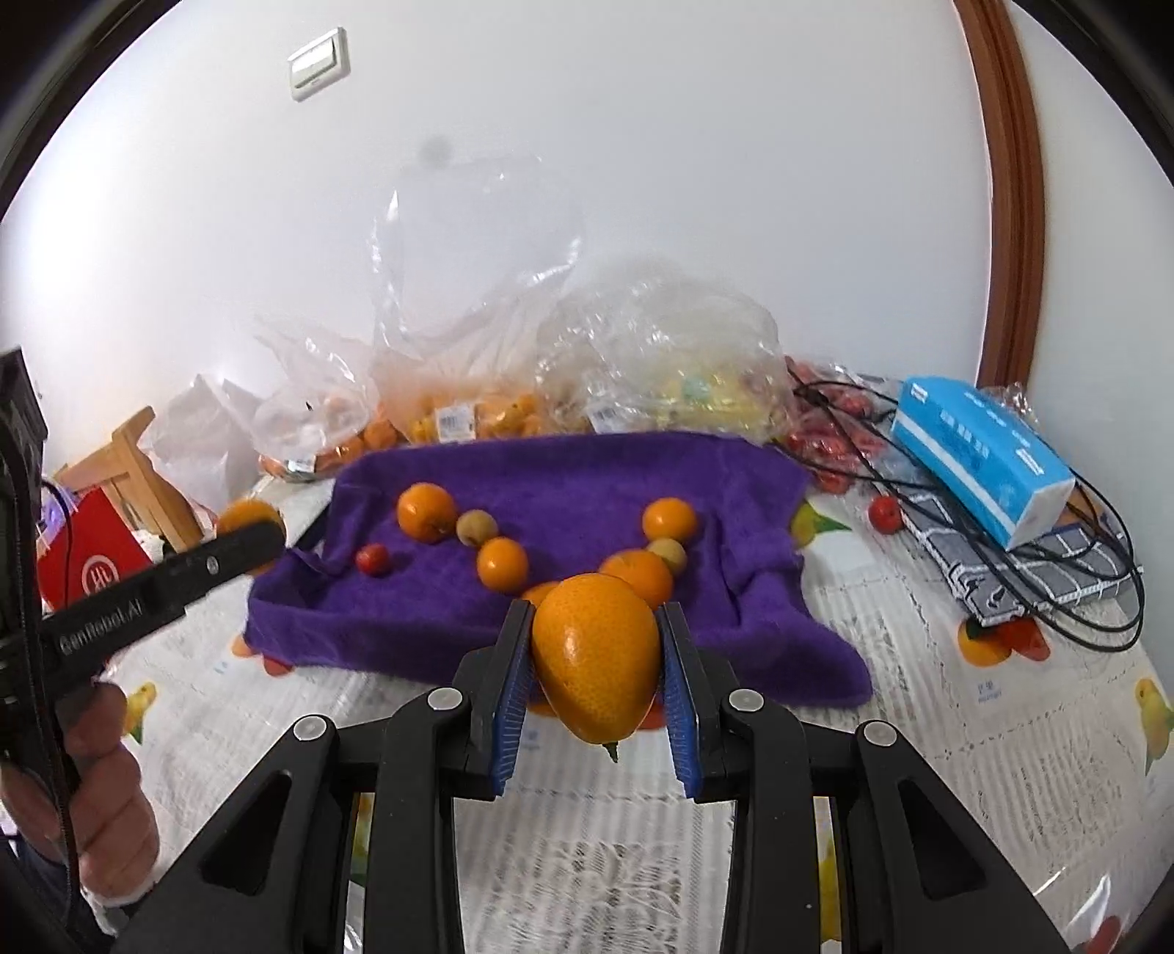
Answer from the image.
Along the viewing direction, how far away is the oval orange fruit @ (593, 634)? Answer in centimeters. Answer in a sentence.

From the viewpoint of this photo, the oval orange fruit @ (593, 634) is 9.8cm away.

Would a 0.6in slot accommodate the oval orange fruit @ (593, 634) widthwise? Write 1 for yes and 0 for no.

0

